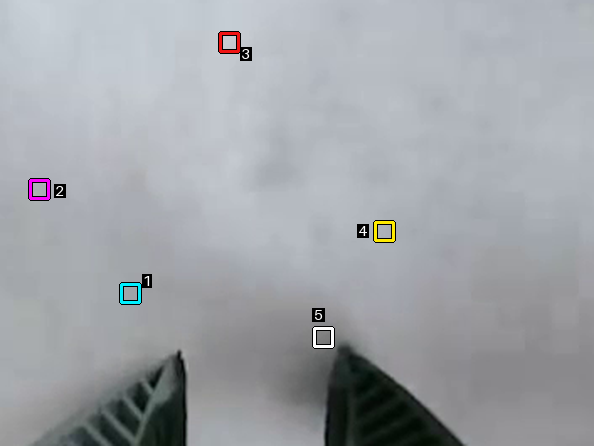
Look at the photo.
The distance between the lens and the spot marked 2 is 13.5 cm.
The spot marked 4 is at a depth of 13.6 cm.
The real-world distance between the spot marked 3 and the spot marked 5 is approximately 5.5 cm.
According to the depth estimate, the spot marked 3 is 12.9 cm from the camera.
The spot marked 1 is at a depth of 14.0 cm.
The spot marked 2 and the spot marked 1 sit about 2.5 cm from each other.
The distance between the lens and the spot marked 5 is 14.1 cm.
